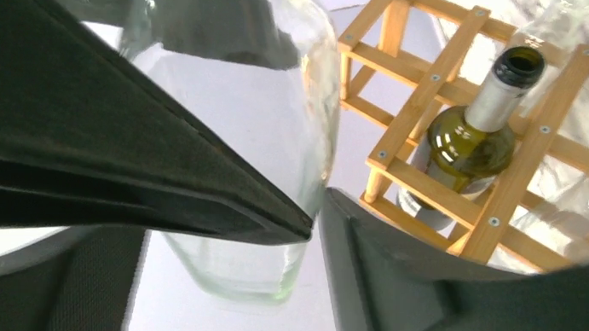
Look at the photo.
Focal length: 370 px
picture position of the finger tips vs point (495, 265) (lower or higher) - Higher.
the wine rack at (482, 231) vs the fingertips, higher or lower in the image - Lower.
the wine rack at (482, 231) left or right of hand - Right.
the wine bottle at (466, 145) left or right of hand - Right.
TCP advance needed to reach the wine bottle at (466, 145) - 12.2 centimetres.
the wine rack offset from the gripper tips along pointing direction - 5.8 centimetres.
